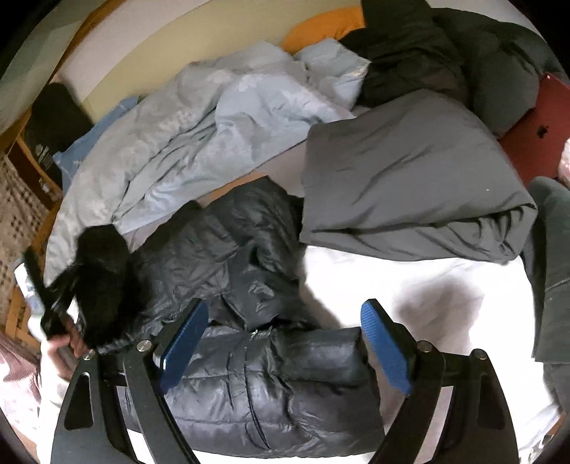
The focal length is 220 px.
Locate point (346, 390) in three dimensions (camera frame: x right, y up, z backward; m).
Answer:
(0.041, -0.099, -0.118)

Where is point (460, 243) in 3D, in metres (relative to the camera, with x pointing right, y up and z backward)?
(0.184, -0.002, -0.174)

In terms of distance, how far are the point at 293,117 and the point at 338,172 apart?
28.9cm

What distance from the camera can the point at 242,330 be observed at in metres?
0.224

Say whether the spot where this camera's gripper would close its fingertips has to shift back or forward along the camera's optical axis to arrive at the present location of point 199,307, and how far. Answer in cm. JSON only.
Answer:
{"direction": "back", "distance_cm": 3.1}

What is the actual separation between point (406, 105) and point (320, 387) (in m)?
0.313

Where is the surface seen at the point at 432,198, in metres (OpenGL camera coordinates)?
(0.134, 0.039, -0.164)

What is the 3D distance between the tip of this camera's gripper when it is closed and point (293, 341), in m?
0.042

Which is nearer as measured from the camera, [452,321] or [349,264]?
[452,321]

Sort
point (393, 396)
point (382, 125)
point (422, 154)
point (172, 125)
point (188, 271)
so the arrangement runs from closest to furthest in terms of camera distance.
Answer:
1. point (393, 396)
2. point (422, 154)
3. point (382, 125)
4. point (188, 271)
5. point (172, 125)

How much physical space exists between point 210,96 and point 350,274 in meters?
0.608

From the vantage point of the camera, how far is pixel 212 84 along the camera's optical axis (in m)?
0.495

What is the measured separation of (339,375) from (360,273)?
13.7cm

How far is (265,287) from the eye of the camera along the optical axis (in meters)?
0.202

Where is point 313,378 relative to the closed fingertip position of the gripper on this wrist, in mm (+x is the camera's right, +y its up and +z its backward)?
(19, -58, -1)

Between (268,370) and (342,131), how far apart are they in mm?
287

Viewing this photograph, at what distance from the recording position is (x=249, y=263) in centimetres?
23.3

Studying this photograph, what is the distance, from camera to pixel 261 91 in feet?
1.383

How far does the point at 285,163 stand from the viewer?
1.401 ft

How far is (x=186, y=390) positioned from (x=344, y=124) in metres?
0.369

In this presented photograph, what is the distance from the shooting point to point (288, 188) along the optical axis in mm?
378

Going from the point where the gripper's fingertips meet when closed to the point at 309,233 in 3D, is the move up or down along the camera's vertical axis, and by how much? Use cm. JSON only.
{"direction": "up", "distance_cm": 4.6}

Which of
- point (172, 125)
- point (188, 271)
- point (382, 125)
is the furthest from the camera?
point (172, 125)

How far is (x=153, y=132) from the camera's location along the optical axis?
523 mm

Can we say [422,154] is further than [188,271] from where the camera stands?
No

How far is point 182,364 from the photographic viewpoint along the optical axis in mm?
73

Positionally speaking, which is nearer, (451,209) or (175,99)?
(451,209)
